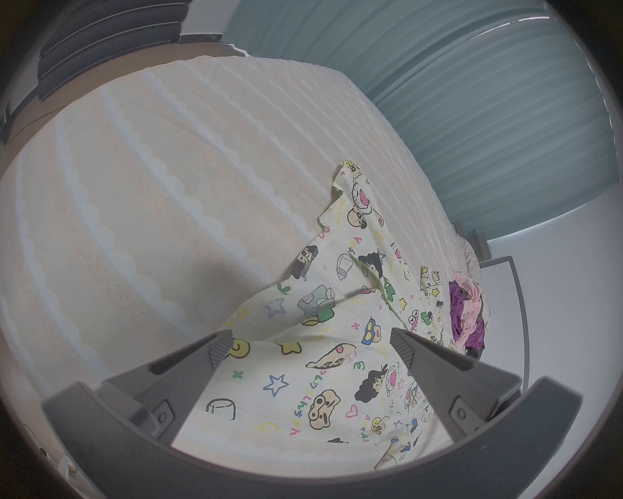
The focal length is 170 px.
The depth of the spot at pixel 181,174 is 13 centimetres.
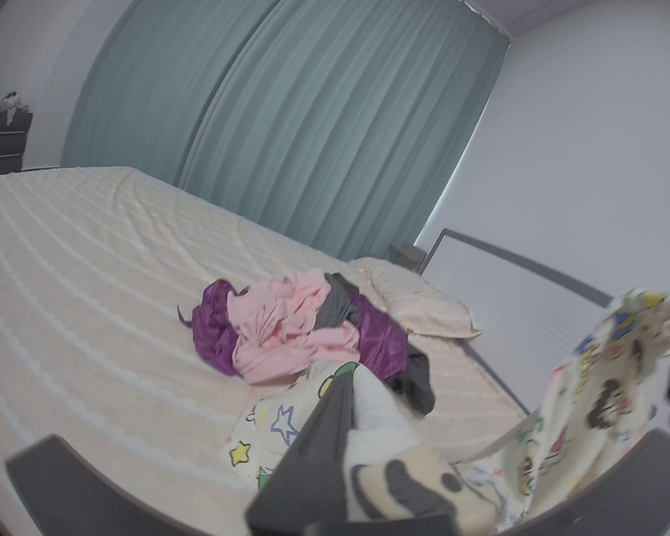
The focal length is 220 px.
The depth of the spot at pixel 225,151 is 128 centimetres.
